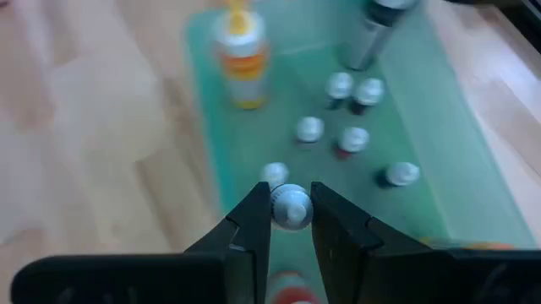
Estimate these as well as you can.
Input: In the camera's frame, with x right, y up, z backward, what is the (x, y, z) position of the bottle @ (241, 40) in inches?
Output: (-0.7, 2.7, -6.6)
